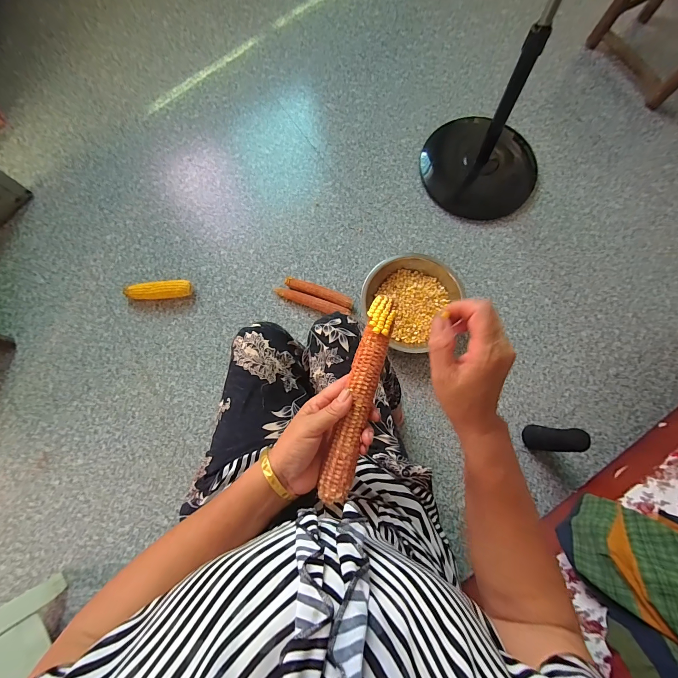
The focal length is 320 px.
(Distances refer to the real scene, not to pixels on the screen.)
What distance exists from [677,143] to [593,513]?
4.347 ft

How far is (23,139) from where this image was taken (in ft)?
3.648

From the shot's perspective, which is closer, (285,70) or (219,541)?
(219,541)

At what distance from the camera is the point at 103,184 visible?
3.466 feet

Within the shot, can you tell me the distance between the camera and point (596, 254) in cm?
99.6

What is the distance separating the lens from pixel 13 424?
87.2 cm

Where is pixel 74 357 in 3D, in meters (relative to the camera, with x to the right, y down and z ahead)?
(-0.760, 0.054, 0.925)

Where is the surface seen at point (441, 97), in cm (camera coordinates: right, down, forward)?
(36.2, -85.1, 113.6)

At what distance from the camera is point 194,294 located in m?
0.965

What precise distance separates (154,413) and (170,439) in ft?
0.272

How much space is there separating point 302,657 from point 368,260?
0.924 meters

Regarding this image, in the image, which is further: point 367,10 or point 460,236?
point 367,10

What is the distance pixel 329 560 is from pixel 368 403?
0.469 feet

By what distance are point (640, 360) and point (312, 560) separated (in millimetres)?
1134

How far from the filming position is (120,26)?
4.143 ft

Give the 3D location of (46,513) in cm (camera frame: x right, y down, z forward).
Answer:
(-73.2, 43.7, 80.7)

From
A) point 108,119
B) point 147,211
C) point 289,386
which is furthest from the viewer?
point 108,119

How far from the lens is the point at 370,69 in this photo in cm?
116.6

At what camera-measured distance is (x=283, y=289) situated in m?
0.954

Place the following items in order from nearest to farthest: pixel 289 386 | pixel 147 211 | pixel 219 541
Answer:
pixel 219 541 < pixel 289 386 < pixel 147 211

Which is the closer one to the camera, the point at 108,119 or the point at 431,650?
the point at 431,650

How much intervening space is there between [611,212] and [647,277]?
234 millimetres

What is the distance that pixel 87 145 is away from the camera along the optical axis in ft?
3.680
